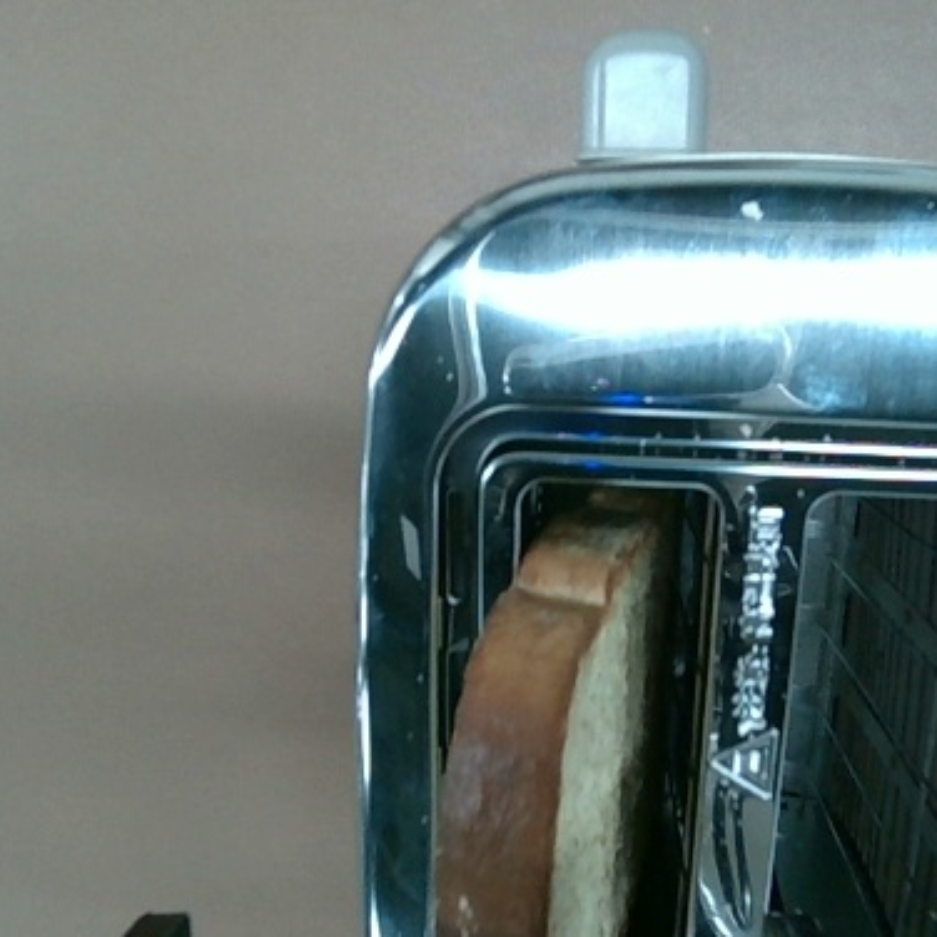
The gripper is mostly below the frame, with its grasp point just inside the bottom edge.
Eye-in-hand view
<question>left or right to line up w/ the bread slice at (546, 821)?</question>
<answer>Right.</answer>
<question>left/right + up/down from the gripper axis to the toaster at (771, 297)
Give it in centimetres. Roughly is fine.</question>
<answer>Right by 5 centimetres, then up by 11 centimetres.</answer>
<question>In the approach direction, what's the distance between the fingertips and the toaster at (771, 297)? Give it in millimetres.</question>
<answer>7 millimetres.</answer>
